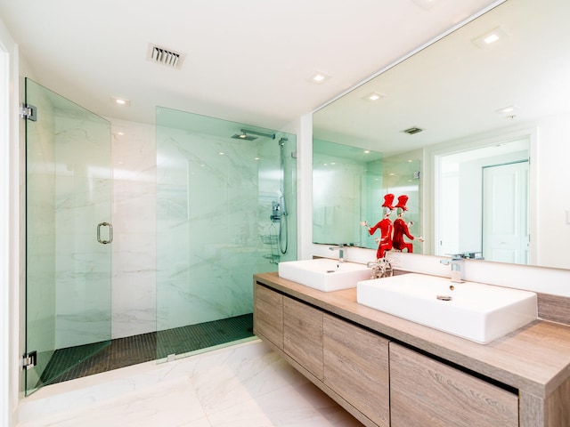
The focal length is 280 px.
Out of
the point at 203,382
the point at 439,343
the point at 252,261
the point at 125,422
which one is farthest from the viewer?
the point at 252,261

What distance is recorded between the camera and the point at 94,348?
243 centimetres

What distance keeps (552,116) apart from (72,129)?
10.4ft

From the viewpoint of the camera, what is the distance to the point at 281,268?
2.16 m

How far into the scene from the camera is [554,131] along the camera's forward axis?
1232 millimetres

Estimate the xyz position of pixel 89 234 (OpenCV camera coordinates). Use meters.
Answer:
(-1.75, 0.19, 2.52)

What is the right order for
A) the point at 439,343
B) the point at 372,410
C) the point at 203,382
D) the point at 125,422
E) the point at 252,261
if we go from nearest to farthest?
the point at 439,343, the point at 372,410, the point at 125,422, the point at 203,382, the point at 252,261

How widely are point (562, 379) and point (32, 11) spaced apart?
258 centimetres

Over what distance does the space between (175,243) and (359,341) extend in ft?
5.85

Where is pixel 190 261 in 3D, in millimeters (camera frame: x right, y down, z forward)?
(-861, 433, 2557)

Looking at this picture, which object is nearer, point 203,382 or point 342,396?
point 342,396

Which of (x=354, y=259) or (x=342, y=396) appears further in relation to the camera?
(x=354, y=259)

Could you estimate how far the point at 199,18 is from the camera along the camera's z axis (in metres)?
1.43

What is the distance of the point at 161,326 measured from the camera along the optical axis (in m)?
2.38

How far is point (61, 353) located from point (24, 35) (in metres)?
2.28

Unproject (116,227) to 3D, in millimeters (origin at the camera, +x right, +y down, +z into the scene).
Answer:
(-1669, 137, 2785)

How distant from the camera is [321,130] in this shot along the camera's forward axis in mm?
2578

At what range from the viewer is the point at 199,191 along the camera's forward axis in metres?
2.54

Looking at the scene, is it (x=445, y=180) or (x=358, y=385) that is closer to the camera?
(x=358, y=385)

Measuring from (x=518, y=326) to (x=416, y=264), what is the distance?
70 centimetres

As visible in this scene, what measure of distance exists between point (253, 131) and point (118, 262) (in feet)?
6.12

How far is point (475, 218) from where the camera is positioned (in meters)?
1.54

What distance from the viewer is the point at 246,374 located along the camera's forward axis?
218 centimetres
